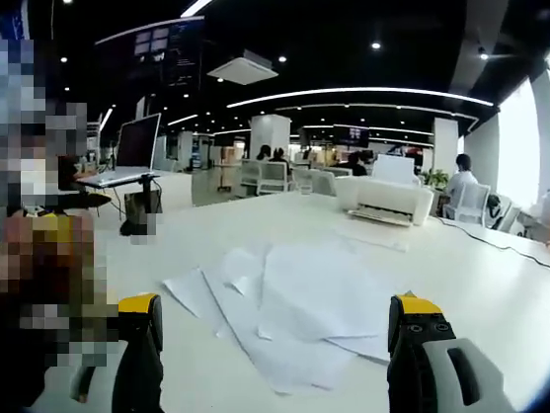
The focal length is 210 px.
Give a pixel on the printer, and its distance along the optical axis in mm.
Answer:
[383,202], 774 mm

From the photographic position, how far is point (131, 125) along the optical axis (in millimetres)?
747

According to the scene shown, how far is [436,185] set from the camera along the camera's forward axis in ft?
9.06

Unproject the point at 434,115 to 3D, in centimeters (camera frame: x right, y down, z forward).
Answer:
(441.2, -250.8, 404.3)

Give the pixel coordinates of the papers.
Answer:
(304, 300)

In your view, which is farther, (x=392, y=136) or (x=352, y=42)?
(x=392, y=136)

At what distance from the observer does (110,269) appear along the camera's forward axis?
29.6cm

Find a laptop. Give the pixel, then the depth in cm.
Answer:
(131,152), 73.7 cm

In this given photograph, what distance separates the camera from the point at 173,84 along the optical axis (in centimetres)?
68.6

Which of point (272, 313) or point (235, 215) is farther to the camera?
point (235, 215)

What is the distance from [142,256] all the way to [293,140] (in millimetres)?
5026

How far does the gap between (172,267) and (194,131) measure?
221.02 inches

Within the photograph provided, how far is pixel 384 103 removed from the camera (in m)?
4.33

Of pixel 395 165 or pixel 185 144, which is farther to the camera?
pixel 185 144

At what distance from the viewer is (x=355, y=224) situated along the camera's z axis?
68.0 centimetres

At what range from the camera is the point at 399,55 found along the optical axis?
224.1cm

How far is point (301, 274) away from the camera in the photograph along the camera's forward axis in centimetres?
35.9

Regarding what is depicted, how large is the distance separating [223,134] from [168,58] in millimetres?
4904

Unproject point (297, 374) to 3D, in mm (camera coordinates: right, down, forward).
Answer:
(23, 169, 157)

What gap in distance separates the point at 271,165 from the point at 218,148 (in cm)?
266.5
